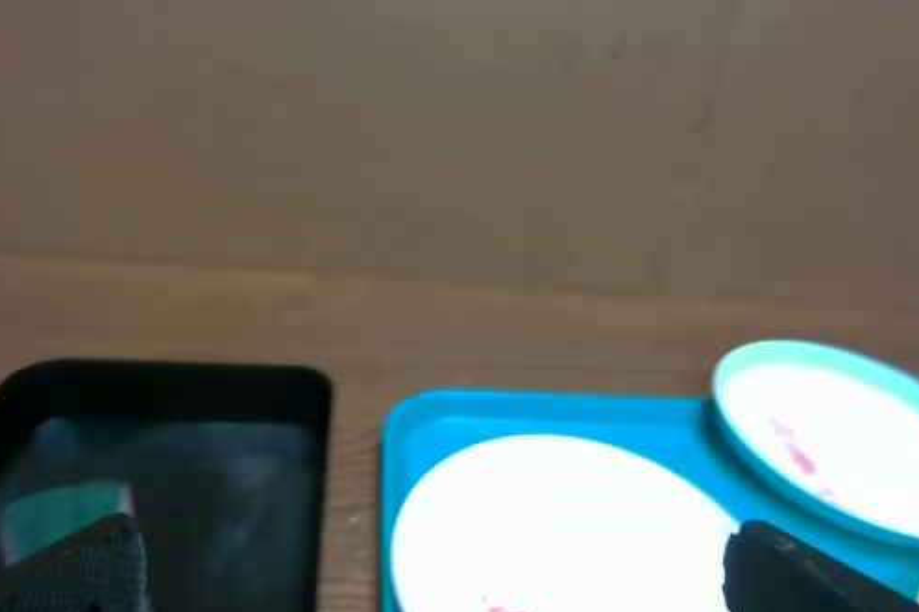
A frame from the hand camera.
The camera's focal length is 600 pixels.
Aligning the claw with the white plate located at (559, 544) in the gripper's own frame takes 6.5 cm to the right and 16.8 cm down.
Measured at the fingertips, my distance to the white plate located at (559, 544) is 24.5 cm.
